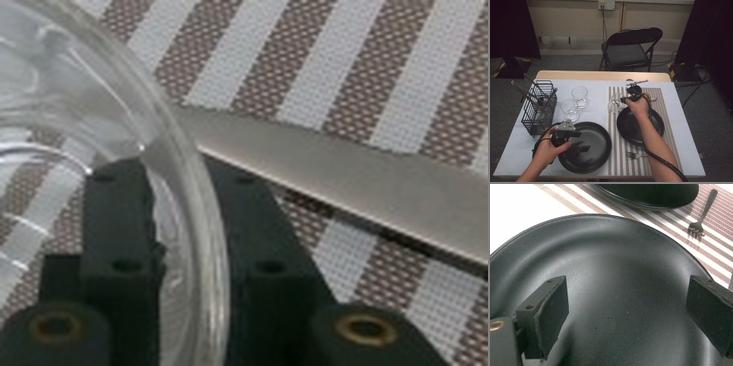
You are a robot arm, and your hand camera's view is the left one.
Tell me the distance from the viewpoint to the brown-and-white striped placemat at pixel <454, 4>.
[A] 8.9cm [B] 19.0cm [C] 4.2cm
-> [B]
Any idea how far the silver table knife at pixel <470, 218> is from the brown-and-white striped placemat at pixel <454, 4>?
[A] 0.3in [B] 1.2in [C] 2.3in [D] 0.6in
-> [C]
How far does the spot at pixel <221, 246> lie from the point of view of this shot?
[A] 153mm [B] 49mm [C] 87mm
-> [C]
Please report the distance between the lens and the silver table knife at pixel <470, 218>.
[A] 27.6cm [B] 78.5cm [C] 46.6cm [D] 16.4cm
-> [D]
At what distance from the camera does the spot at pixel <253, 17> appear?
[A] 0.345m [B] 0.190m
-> [B]
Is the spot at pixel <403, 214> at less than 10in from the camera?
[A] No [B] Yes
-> [B]
